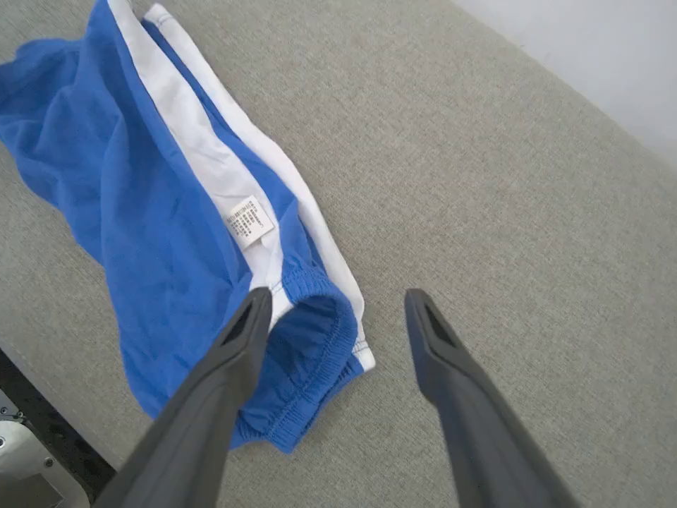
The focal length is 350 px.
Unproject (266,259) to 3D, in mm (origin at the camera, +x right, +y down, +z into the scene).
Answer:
(-45, 4, 214)

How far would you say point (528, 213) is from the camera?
0.274 m

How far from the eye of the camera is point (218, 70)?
268 millimetres

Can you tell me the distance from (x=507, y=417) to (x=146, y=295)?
20.6cm

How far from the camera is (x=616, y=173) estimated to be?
313 millimetres

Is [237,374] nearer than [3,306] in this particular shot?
Yes

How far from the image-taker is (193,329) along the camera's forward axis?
0.673 ft

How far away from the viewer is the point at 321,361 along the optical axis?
0.199 metres

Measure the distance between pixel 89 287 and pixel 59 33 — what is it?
0.210m

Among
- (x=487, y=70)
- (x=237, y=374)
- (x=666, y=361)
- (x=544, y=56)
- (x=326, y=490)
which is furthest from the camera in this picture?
(x=544, y=56)

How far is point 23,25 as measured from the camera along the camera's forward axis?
0.875 ft

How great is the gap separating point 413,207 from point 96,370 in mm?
242

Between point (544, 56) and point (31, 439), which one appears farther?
point (544, 56)

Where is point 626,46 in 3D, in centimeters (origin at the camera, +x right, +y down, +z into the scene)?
(32.1, -23.1, 37.4)

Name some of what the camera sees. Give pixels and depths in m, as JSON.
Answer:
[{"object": "gathered elastic waistband", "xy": [310, 339], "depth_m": 0.200}]

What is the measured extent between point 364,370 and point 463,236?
0.120 meters

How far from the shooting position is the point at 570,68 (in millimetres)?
431

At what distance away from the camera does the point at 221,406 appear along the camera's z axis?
7.1 centimetres
